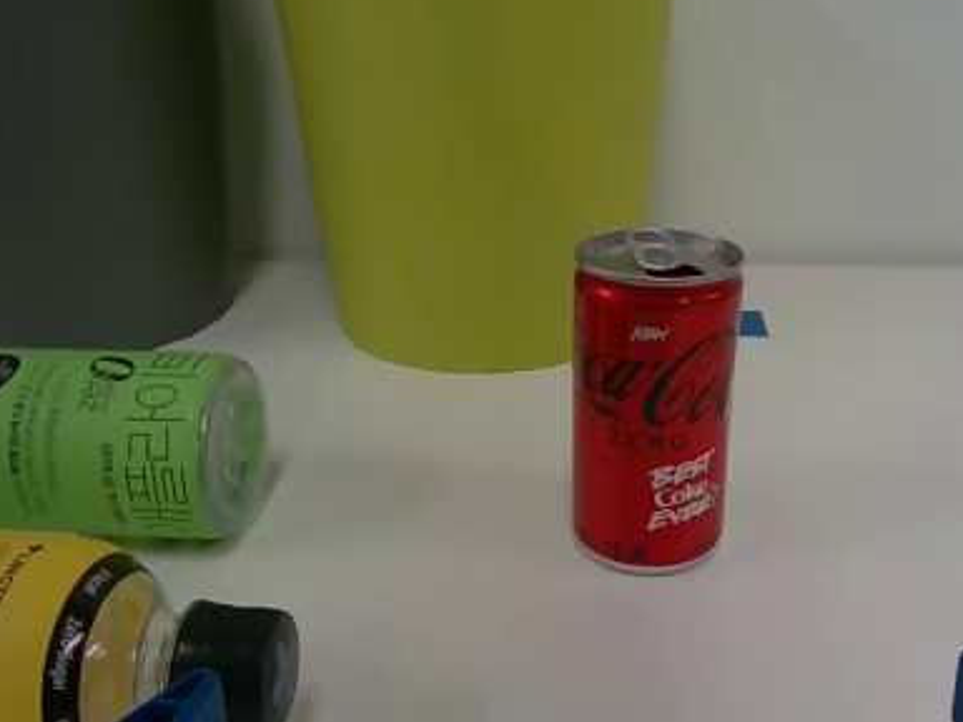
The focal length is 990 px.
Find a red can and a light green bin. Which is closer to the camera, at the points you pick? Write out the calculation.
Red can: at (655, 397), depth: about 29.6 cm
Light green bin: at (472, 88), depth: about 40.5 cm
Depths: 29.6 < 40.5
Answer: red can
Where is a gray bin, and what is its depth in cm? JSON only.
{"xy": [106, 104], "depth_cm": 43.2}
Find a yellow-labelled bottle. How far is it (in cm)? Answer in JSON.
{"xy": [78, 658], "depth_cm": 21.9}
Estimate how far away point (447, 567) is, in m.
0.332
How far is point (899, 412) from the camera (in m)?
0.441
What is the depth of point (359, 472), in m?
0.388
